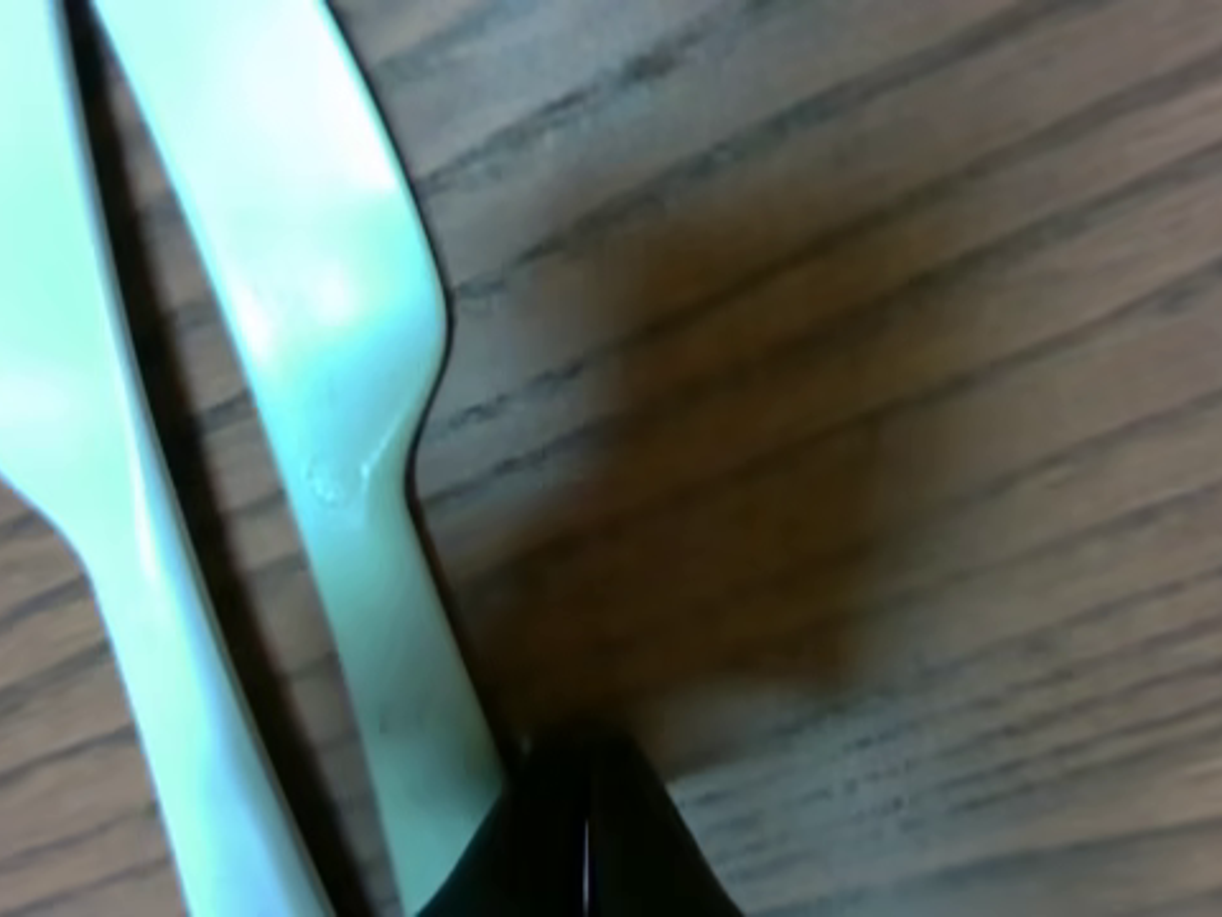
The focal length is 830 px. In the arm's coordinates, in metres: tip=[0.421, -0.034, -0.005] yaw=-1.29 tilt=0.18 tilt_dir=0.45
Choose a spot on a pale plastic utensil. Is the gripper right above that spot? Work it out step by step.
Pale plastic utensil: pixel (14, 276)
Spot straight below the gripper: (574, 750)
Error right in the image ≈ -0.056 m
Error up in the image ≈ 0.055 m
Image right, in the arm's axes = (cos(yaw), sin(yaw)) = (cos(-1.29), sin(-1.29)) = (0.277, -0.961)
Image up, in the arm's axes = (-sin(yaw), cos(yaw)) = (0.961, 0.277)
Move = error right * image right + error up * image up = -0.056 * (0.277, -0.961) + 0.055 * (0.961, 0.277) = (0.037, 0.069) m
New position = tip + move = (0.421, -0.034) + (0.037, 0.069) = (0.458, 0.035) m
Length of the move = sqrt(0.037^2 + 0.069^2) = 0.078 m
Lined up (within 0.02 m)? 0.078 >= 0.02, so no
